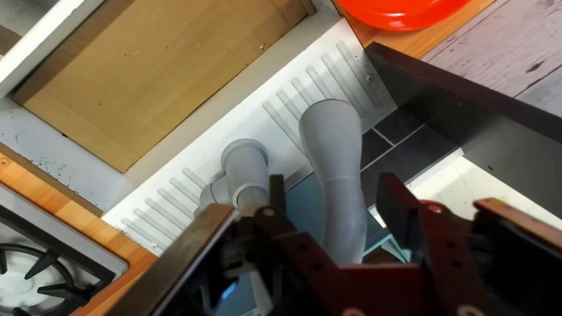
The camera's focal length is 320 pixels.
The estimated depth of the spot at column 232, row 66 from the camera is 39 cm.
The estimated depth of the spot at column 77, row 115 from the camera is 38 cm.
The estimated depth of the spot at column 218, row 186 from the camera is 30 cm.
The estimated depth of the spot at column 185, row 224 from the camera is 38 cm.
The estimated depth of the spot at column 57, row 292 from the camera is 34 cm.
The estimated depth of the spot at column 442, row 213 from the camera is 12 cm.
